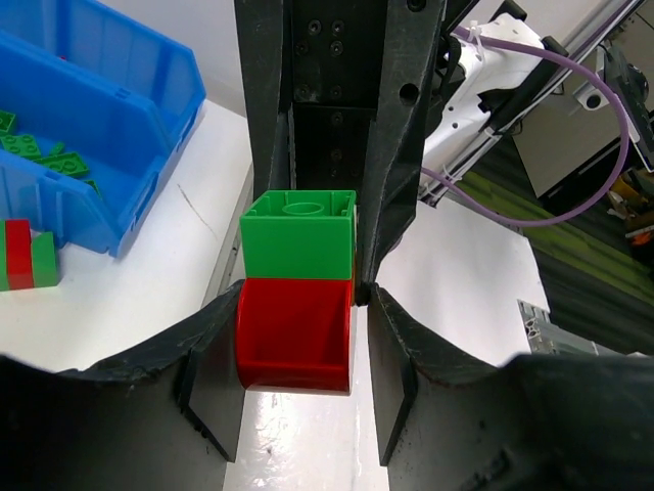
**which object is closer to the fingertips, the joined green-red-green lego near <296, 232> or the chunkier green square brick near <44, 253>? just the name please.**
The joined green-red-green lego

**Which way — right or left — should the gripper move to back off from the blue bin near <94, 82>?**
Right

**For the joined green-red-green lego near <296, 232> to reach the blue bin near <94, 82>, which vertical direction in the image does it need to move?**
Up

